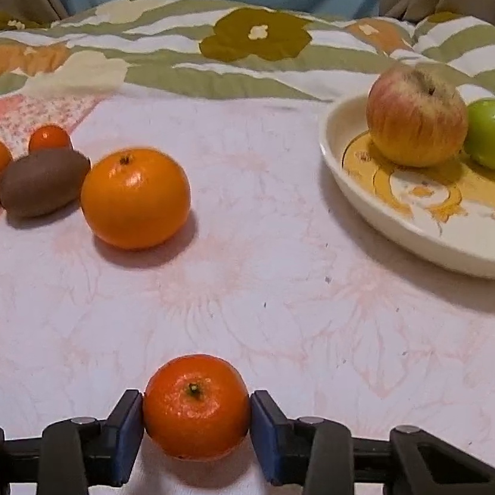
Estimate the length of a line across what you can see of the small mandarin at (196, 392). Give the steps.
Physical size ≈ 3.4 cm
Edge pixels: (196, 354), (196, 461)
Apparent size = 461 - 354 = 107 px
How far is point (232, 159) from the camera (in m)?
0.303
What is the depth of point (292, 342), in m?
0.203
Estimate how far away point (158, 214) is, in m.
0.226
